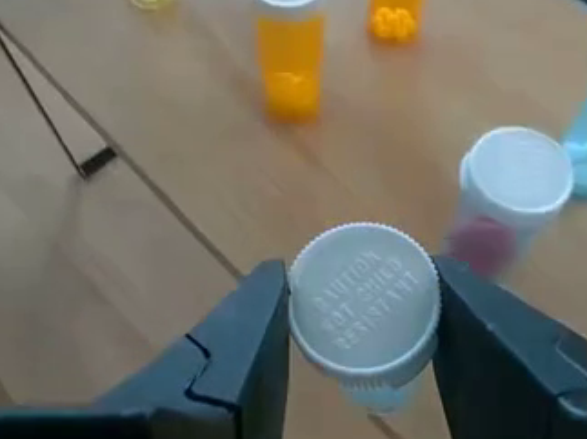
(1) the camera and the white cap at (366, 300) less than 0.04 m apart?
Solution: Nope
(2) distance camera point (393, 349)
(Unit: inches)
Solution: 3.7 in
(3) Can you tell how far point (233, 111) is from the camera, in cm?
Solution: 23.4 cm
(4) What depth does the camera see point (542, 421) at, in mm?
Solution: 64 mm
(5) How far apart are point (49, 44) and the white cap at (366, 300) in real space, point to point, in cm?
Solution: 21.7 cm
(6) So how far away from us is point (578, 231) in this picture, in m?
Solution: 0.204 m
